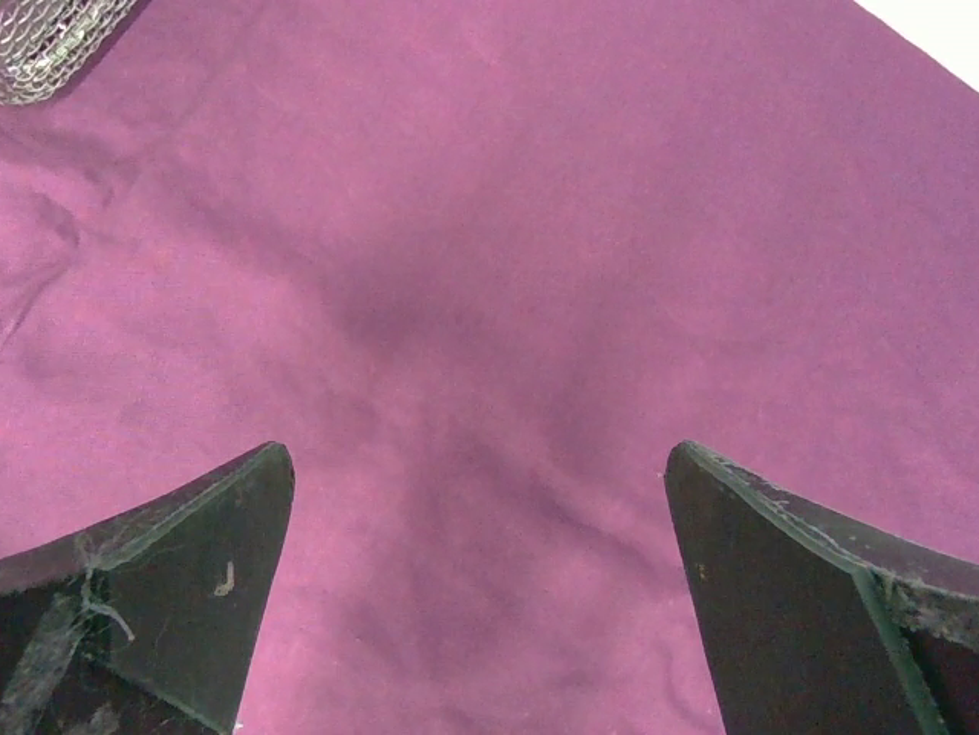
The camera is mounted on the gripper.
Along where the gripper points, the separation between its tips and the cloth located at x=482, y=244 is 0.160 metres.
